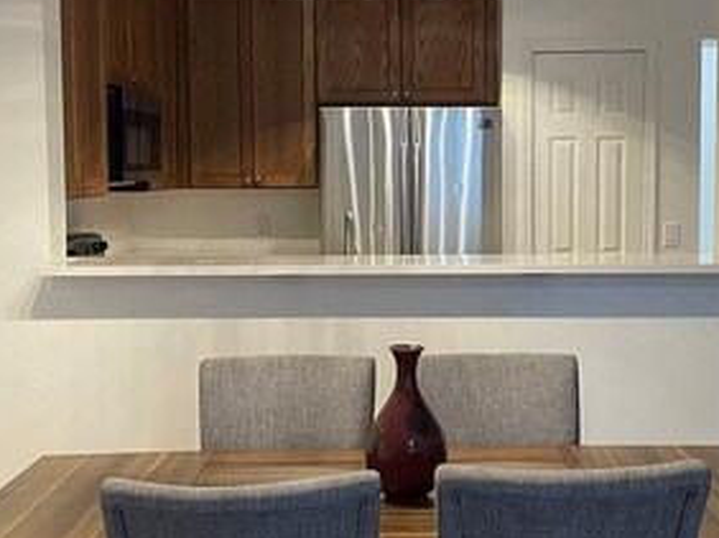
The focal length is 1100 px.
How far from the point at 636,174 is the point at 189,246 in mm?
2344

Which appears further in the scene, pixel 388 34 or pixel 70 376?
pixel 388 34

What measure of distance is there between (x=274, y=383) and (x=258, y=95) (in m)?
3.02

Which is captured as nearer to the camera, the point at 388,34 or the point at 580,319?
the point at 580,319

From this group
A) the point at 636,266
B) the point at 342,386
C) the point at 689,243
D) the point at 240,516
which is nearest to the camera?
the point at 240,516

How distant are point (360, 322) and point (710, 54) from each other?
14.4ft

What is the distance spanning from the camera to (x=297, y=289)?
348cm

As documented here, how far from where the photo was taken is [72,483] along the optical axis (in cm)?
243

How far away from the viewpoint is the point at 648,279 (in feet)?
11.2

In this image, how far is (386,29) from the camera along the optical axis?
549cm

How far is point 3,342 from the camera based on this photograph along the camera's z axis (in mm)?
3498

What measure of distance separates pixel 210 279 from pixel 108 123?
1.23 m

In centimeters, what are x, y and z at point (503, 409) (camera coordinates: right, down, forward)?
(37, 36, 279)

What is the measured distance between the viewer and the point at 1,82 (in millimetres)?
3441

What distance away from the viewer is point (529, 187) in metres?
5.20

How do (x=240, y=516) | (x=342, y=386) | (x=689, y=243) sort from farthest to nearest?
1. (x=689, y=243)
2. (x=342, y=386)
3. (x=240, y=516)

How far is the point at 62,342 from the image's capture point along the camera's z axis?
3501 millimetres

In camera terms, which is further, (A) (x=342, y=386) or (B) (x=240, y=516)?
(A) (x=342, y=386)

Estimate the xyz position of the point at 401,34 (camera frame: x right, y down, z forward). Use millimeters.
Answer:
(212, -1164, 5473)

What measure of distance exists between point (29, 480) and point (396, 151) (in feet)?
10.2

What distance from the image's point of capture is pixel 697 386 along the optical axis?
345 centimetres

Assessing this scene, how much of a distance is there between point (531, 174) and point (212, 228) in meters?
1.76

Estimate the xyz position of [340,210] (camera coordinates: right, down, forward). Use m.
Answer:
(-0.09, -0.28, 5.35)
